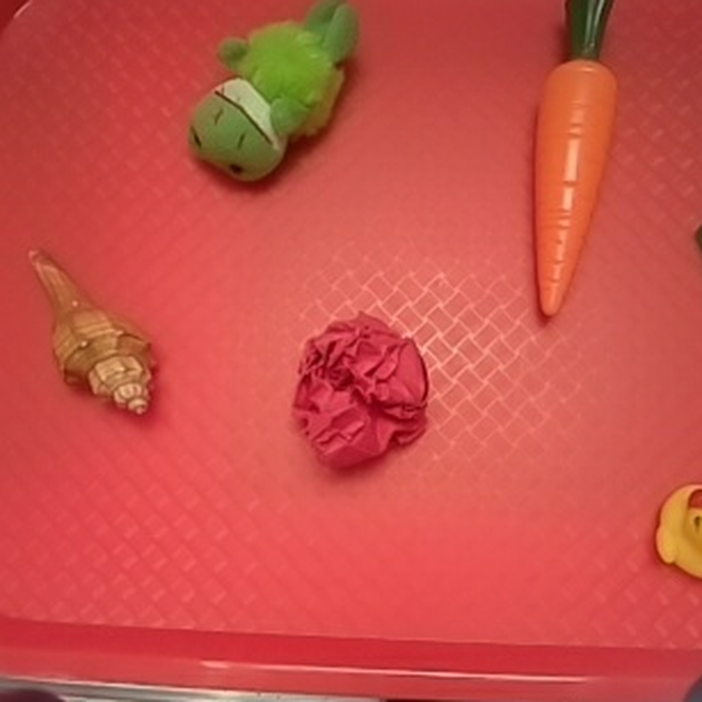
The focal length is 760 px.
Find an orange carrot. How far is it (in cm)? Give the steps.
Location: (572, 147)
Endpoints: (533, 147), (606, 153)
Span in pixels = √((606 - 533)² + (153 - 147)²) = 73 px
Actual span ≈ 2.6 cm
Depth = focal length · actual span / span in pixels = 760 · 2.6 / 73 = 27.1 cm
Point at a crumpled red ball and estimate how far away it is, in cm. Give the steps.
Location: (364, 392)
Endpoints: (329, 327), (390, 450)
Span in pixels = √((390 - 329)² + (450 - 327)²) = 137 px
Actual span ≈ 4.6 cm
Depth = focal length · actual span / span in pixels = 760 · 4.6 / 137 = 25.5 cm
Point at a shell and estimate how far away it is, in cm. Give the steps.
Location: (94, 337)
Endpoints: (60, 367), (106, 311)
Span in pixels = √((106 - 60)² + (367 - 311)²) = 72 px
Actual span ≈ 2.6 cm
Depth = focal length · actual span / span in pixels = 760 · 2.6 / 72 = 27.4 cm
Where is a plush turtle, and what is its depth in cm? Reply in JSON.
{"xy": [270, 94], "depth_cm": 26.3}
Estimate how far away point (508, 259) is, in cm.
27.4
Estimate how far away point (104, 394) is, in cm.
26.2
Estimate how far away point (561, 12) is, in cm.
28.3
